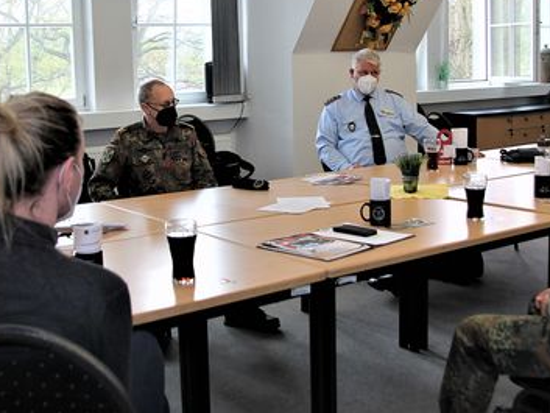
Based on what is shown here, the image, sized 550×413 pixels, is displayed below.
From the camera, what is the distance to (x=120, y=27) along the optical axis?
19.3ft

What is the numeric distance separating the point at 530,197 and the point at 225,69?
3499mm

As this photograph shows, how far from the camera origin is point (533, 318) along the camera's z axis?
6.92ft

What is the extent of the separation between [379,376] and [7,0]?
3.74 meters

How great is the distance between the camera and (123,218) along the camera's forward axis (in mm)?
3024

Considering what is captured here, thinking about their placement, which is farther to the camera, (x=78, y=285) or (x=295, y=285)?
(x=295, y=285)

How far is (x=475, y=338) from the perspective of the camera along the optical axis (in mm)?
2142

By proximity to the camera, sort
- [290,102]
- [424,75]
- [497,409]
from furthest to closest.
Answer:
[424,75]
[290,102]
[497,409]

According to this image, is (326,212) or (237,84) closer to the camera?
(326,212)

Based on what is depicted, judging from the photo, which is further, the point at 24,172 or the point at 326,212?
the point at 326,212

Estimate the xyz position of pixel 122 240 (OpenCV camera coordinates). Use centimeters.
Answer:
(-48, 11, 265)

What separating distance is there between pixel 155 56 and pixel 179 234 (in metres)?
4.37

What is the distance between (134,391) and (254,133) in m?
4.89

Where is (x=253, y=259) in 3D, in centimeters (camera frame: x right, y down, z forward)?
(-6, 15, 235)

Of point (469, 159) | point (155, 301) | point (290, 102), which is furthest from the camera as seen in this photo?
point (290, 102)

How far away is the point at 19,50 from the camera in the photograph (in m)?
5.63

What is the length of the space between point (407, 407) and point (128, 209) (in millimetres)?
1273

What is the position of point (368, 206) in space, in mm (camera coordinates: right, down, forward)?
(327, 0, 2932)

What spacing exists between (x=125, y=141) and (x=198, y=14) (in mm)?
2723

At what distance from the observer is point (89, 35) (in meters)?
5.81

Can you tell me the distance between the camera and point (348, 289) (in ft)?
14.7

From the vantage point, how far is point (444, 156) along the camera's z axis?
431 centimetres

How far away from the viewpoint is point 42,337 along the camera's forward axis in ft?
3.92
